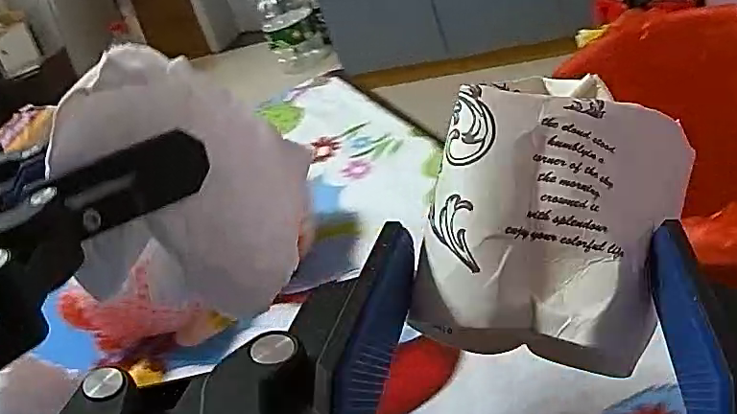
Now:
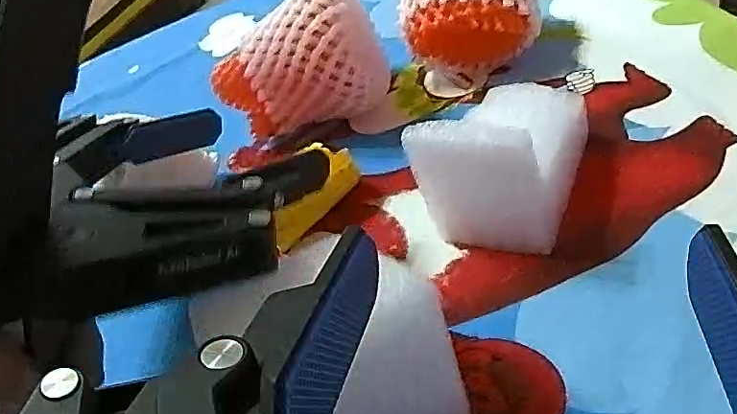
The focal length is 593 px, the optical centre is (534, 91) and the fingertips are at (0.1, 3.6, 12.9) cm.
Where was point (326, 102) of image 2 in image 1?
[147, 319]
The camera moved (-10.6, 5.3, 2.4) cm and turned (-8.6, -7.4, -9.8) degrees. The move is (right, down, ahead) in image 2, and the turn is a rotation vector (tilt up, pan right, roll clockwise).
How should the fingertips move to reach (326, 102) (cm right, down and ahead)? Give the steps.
In image 1: (147, 319)
Lens distortion: too large to triangulate
Depth ≈ 31.1 cm
Right of the camera ≈ -11.4 cm
Down from the camera ≈ 0.6 cm
From the fingertips = (right, down, depth) - fingertips = (-11.4, 0.6, 31.1) - (0.1, 3.6, 12.9) = (-11.5, -3.0, 18.2) cm
Between the fingers? no
